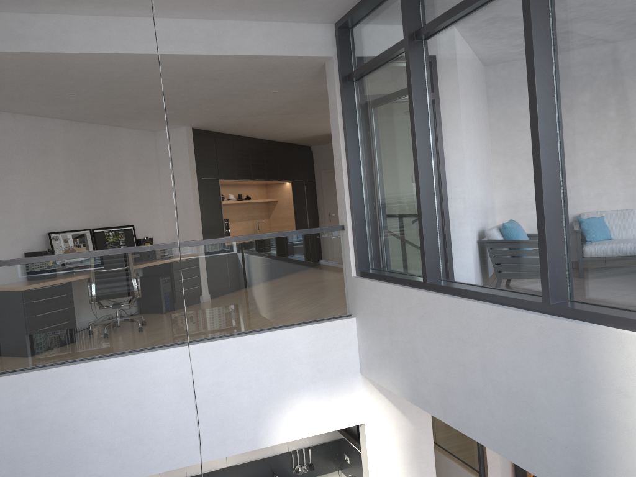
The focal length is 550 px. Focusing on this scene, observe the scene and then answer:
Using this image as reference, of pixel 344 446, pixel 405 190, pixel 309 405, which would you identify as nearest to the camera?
pixel 405 190

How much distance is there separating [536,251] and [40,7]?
3.99 m

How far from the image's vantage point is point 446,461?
7682 millimetres

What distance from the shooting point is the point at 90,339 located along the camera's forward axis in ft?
15.1

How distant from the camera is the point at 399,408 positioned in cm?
553

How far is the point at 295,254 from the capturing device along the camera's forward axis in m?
5.22

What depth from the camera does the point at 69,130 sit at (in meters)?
7.12

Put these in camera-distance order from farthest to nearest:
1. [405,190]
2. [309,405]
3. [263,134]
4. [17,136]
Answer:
[263,134] > [17,136] > [309,405] > [405,190]

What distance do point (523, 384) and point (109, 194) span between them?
624 cm

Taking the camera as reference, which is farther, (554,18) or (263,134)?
(263,134)

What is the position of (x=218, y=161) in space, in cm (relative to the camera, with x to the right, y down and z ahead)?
(-164, -126, 907)

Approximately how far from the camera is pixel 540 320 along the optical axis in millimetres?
2985

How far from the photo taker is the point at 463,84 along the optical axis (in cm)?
367

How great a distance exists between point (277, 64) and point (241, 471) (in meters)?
5.30

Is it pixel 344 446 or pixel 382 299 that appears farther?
pixel 344 446

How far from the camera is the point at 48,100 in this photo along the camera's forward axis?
596 centimetres

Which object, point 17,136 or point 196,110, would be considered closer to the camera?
point 17,136

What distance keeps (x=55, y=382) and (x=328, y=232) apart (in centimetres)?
268

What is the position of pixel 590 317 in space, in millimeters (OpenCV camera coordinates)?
(1346, 391, 2721)

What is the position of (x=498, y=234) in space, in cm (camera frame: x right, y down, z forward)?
(115, -3, 350)

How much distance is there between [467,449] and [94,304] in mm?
5048

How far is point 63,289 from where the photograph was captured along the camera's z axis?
4516mm

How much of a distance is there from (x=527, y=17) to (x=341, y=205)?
2.75 m
